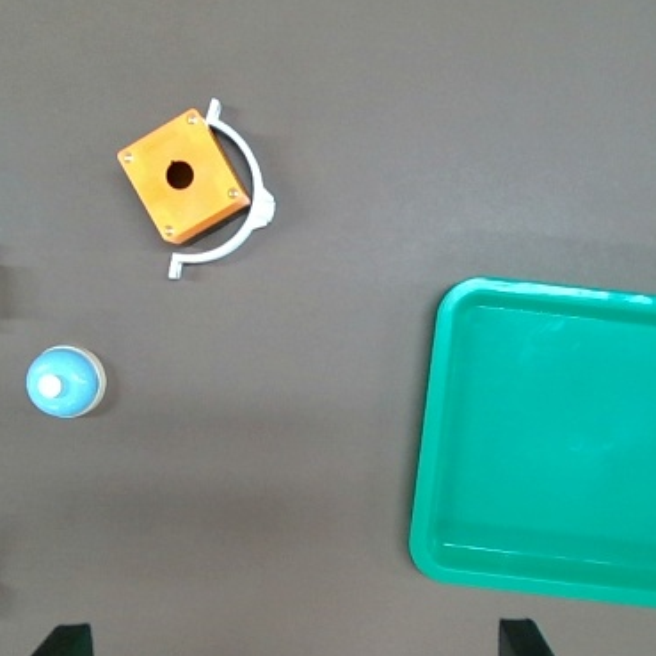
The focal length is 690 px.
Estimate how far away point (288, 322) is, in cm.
60.0
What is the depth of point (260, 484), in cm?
61.9
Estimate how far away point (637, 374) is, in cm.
59.2
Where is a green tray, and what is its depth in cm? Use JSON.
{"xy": [619, 443], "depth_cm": 60.0}
